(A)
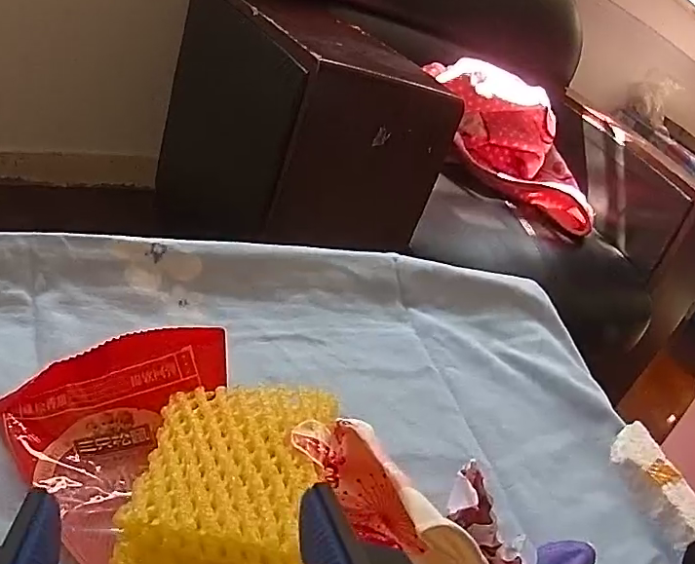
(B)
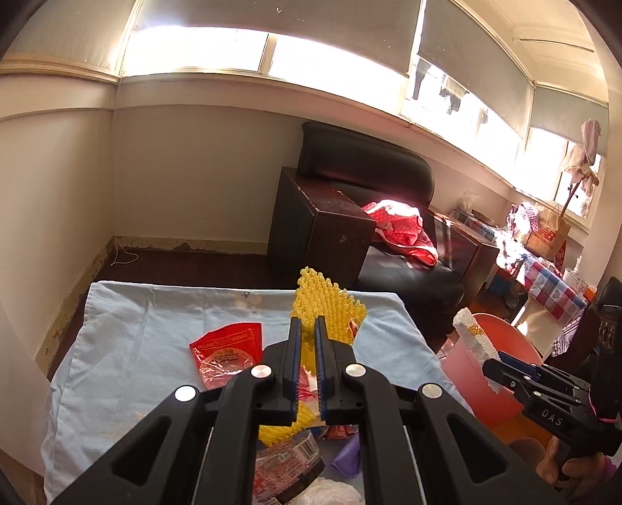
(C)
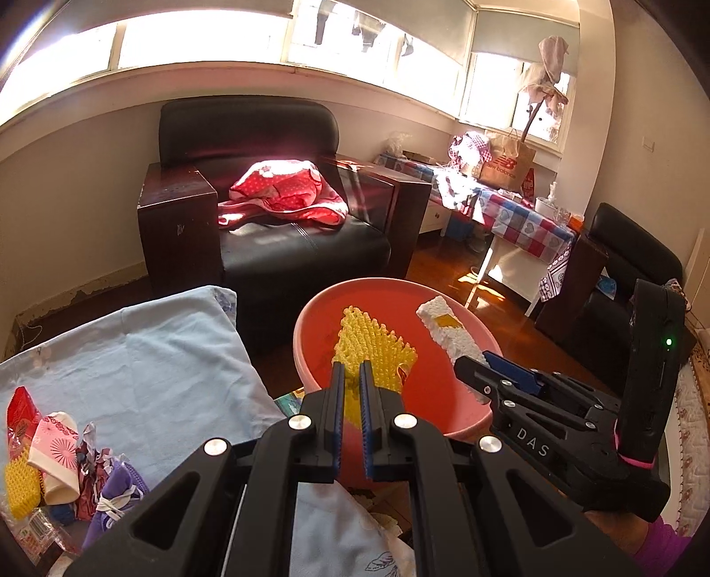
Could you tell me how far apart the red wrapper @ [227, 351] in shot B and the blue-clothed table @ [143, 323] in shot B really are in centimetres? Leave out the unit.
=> 12.9
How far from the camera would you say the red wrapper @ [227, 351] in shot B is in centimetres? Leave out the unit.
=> 25.7
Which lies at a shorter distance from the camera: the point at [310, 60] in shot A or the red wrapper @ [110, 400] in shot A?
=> red wrapper @ [110, 400] in shot A
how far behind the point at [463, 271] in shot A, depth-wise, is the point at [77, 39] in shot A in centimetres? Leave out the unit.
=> 66.9
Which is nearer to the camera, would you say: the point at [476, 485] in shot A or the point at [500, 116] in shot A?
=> point at [476, 485] in shot A
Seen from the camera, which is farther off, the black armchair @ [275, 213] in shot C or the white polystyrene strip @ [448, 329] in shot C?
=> black armchair
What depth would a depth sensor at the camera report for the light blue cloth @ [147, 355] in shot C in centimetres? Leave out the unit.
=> 23.5
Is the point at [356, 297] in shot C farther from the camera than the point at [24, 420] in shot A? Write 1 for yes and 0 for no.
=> 1
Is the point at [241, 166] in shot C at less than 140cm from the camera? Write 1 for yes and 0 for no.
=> 1
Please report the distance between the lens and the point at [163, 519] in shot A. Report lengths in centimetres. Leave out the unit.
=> 13.8
